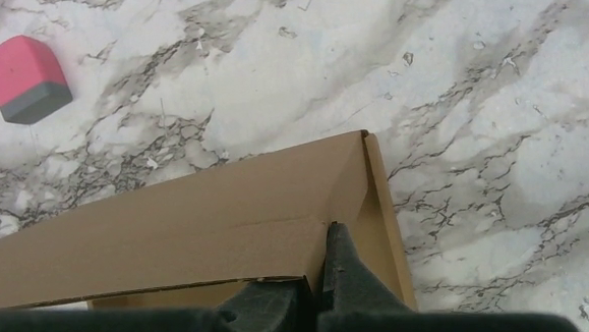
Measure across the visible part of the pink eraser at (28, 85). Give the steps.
True size ≈ 5.6 cm
Endpoints: (10, 39), (42, 119)
Size in pixels = √((42 - 10)² + (119 - 39)²) = 86 px
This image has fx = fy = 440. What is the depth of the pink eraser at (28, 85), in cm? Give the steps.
Depth = focal length × true size / size in pixels = 440 × 5.6 / 86 = 28.7 cm
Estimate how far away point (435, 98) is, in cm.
26.3
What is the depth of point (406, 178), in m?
0.267
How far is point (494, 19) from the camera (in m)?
0.255
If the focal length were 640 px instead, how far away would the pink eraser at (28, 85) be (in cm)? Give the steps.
Depth = focal length × true size / size in pixels = 640 × 5.6 / 86 = 41.7 cm
